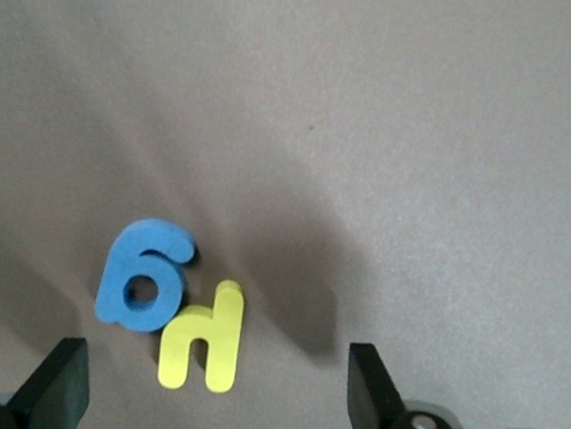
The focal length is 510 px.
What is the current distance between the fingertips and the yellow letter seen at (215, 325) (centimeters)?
2.7cm
